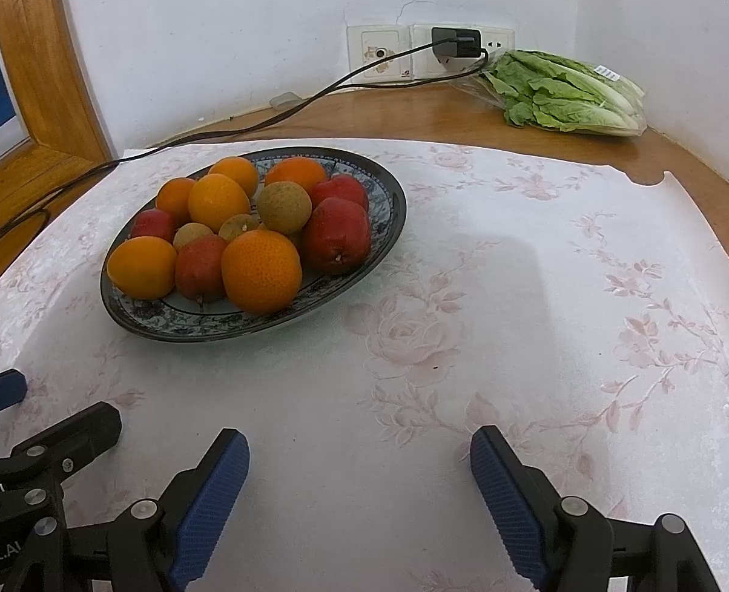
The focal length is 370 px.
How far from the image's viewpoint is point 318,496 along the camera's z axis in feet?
0.36

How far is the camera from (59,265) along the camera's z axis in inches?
8.74

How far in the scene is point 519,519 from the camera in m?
0.07

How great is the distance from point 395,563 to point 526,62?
47.0 cm

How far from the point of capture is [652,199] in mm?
229

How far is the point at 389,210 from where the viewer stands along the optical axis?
0.19 metres

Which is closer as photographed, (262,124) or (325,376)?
(325,376)

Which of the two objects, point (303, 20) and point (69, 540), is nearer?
point (69, 540)

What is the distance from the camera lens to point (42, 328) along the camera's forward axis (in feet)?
0.57

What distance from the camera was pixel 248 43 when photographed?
0.37 metres

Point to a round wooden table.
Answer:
[724,183]

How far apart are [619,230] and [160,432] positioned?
27.3 cm

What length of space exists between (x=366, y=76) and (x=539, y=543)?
52.0cm

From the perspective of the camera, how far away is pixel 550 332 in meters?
0.15

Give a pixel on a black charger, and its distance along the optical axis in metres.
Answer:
[456,43], 0.382 metres

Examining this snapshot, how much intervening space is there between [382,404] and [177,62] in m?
0.46

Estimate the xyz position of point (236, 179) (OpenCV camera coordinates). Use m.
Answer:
(-0.077, -0.072, 0.212)

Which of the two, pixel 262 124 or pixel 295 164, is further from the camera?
pixel 262 124

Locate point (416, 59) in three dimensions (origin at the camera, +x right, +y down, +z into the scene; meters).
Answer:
(0.072, -0.333, 0.445)
